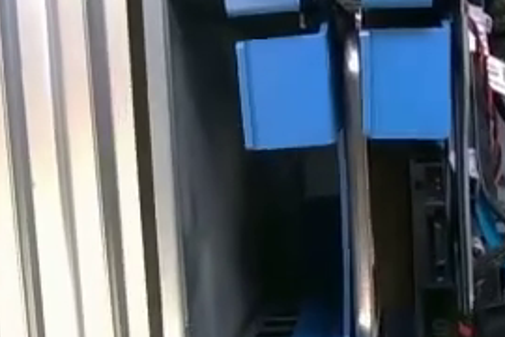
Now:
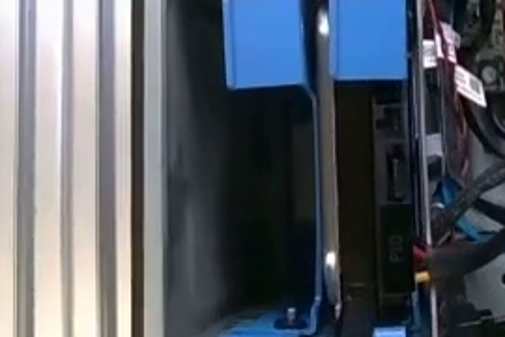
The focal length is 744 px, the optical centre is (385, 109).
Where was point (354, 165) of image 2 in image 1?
[390, 229]
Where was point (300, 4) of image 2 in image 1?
[326, 48]
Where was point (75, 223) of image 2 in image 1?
[76, 199]
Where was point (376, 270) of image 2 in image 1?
out of view
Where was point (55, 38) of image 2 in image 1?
out of view
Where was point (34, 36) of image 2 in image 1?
out of view
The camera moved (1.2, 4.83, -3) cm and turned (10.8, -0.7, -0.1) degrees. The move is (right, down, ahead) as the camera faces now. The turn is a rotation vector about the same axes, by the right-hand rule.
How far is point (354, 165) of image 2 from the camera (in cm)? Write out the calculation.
Match in image 1: (390, 229)
Lens distortion: small
Corrected for the turn = (390, 229) rotated by (-10.8, 0.7, 0.1) degrees = (399, 379)
Disparity in y = 379 − 165 = 214 px
Pixels from centre = 379 − 109 = 270 px
Depth = (focal length × move down − pixels from centre × move ahead) / disparity = (744 × 4.83 − 270 × (-3)) / 214 = (3593.52 − (-810)) / 214 = 4403.52 / 214 = 20.6 cm
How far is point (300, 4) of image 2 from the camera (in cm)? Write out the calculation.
Match in image 1: (326, 48)
Lens distortion: small
Corrected for the turn = (326, 48) rotated by (-10.8, 0.7, 0.1) degrees = (335, 189)
Disparity in y = 189 − 4 = 185 px
Pixels from centre = 189 − 109 = 80 px
Depth = (focal length × move down − pixels from centre × move ahead) / disparity = (744 × 4.83 − 80 × (-3)) / 185 = (3593.52 − (-240)) / 185 = 3833.52 / 185 = 20.7 cm
